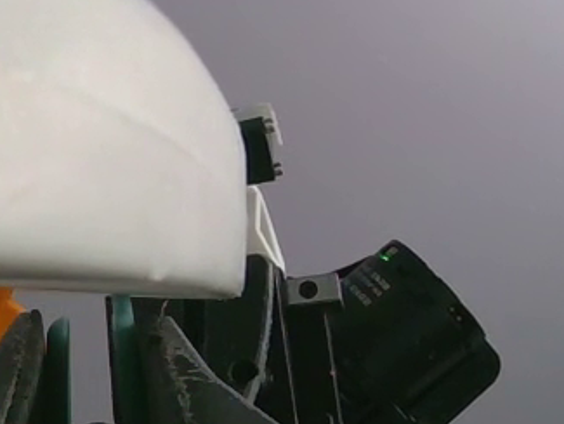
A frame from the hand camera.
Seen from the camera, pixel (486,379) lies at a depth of 13 in.
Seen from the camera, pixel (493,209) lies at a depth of 28 in.
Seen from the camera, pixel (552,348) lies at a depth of 30 in.
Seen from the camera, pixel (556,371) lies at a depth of 30 in.
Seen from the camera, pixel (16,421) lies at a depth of 3 in.
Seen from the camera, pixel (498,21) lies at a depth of 27 in.
